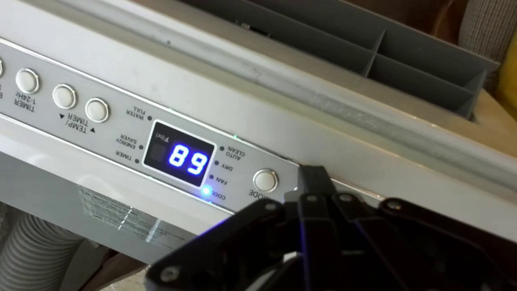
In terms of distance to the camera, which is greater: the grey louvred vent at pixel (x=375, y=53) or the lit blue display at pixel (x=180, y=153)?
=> grey louvred vent
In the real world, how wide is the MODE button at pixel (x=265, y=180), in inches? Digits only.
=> 0.6
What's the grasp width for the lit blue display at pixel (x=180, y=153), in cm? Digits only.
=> 4.2
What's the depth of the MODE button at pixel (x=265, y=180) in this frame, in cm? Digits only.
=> 18.4
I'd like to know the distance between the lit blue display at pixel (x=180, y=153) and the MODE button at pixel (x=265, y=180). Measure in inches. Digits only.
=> 2.2
